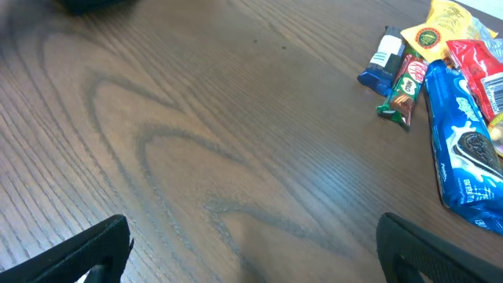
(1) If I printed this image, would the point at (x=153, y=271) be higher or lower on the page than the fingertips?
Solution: In the image, the point at (x=153, y=271) appears lower than the fingertips.
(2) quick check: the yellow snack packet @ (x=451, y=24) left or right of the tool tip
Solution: It's right for the yellow snack packet @ (x=451, y=24).
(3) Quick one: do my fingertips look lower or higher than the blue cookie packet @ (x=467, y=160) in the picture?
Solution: The fingertips are lower in the picture.
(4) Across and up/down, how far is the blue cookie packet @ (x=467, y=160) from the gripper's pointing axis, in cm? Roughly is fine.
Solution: Move the gripper 18 cm to the right and 3 cm down.
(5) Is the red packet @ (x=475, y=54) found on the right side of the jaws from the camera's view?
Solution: yes
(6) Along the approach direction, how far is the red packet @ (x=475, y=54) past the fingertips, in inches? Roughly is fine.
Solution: Something like 9 in.
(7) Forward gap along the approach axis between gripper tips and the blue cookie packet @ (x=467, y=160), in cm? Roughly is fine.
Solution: 11 cm from the fingertips.
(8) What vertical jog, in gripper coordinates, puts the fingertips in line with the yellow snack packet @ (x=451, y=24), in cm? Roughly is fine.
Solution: Move 7 cm up.
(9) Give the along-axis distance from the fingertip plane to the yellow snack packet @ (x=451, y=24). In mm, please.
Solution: Around 297 mm to go.
